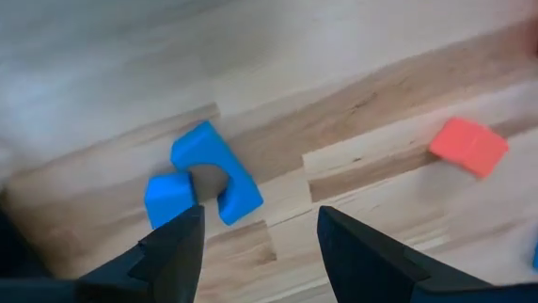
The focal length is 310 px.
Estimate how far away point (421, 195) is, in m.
0.255
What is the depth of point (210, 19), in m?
0.181
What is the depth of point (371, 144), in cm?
22.9
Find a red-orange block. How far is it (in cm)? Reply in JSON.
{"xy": [468, 146], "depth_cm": 20.8}
